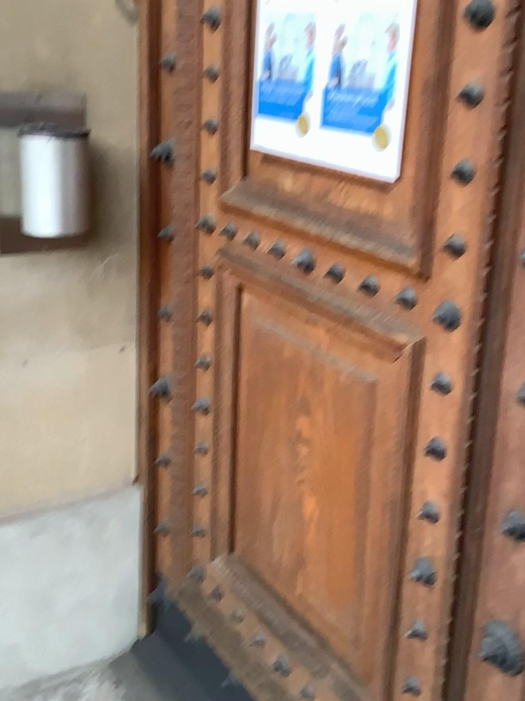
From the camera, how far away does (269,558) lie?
1.84 metres

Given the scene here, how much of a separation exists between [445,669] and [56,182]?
3.72 ft

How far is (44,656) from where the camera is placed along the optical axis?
88.7 inches

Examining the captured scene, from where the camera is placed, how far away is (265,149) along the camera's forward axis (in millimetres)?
1606

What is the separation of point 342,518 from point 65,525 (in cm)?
86

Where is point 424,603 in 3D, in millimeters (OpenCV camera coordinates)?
(251, 390, 1391)

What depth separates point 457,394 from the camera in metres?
1.25

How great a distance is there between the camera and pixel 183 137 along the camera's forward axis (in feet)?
5.96

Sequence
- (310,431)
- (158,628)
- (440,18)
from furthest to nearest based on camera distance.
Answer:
1. (158,628)
2. (310,431)
3. (440,18)

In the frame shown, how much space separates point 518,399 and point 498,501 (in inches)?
6.2

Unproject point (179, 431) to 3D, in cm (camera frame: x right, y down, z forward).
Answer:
(-19, 19, 204)

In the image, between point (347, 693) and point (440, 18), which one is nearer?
point (440, 18)

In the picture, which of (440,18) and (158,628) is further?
(158,628)

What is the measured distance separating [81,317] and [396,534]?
96 centimetres

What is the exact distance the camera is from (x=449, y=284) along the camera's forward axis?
1.24 metres

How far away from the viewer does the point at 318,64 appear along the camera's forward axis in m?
1.43

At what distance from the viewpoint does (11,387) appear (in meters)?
2.00

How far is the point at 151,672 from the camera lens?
2.26m

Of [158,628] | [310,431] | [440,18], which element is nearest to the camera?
[440,18]

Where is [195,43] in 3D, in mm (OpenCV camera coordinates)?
(-136, -626, 1728)

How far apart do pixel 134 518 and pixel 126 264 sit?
0.67m

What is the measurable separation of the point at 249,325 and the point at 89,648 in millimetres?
1072
